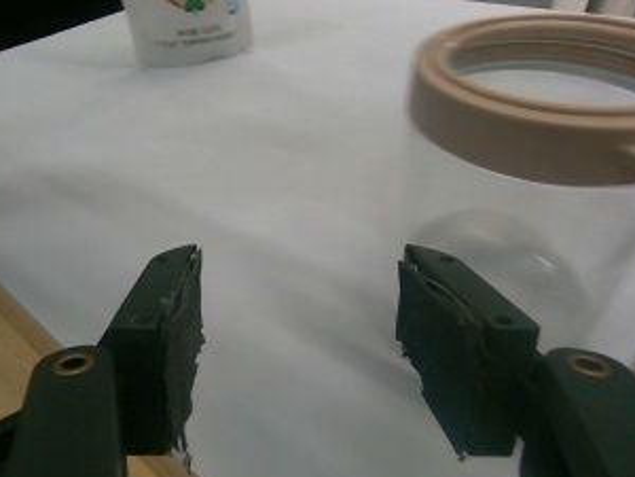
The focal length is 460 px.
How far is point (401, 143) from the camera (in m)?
0.277
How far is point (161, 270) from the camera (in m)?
0.090
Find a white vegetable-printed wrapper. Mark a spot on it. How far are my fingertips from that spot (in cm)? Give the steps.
Where the fingertips would meet: pixel (298, 280), depth ≈ 11.2 cm
White vegetable-printed wrapper: pixel (189, 32), depth ≈ 37.5 cm
Ahead = object depth − fingertip depth = 37.5 − 11.2 = 26.3 cm
Right of the fingertips ≈ -6.8 cm
Down from the fingertips ≈ -18.7 cm
Straight-line distance = √(ahead² + right² + down²) = √(26.3² + (-6.8)² + (-18.7)²) = 33.0 cm
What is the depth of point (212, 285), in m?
0.205
